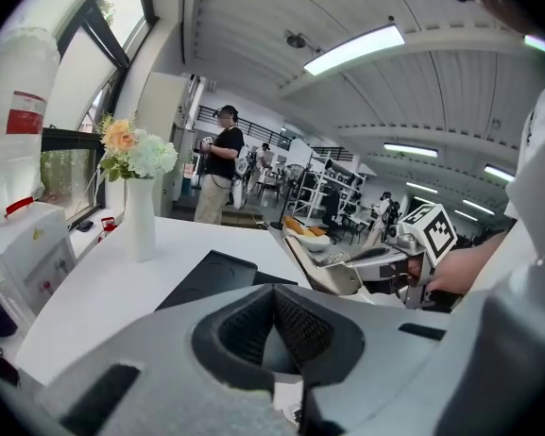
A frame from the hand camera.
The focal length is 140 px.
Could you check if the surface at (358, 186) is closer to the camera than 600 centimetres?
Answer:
yes
